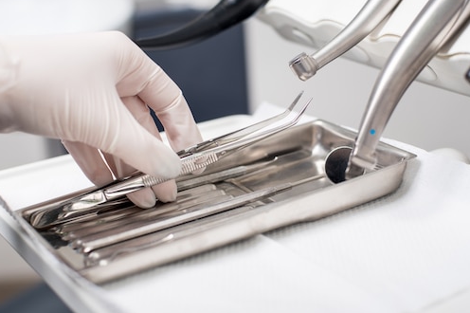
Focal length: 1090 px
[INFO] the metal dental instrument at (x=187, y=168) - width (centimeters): 1.4
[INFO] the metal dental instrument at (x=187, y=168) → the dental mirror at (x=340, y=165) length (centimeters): 7.9
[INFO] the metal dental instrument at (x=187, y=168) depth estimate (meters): 0.540
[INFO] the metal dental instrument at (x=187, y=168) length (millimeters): 150
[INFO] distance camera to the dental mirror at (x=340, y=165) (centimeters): 55.5
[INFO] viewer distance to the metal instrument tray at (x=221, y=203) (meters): 0.520
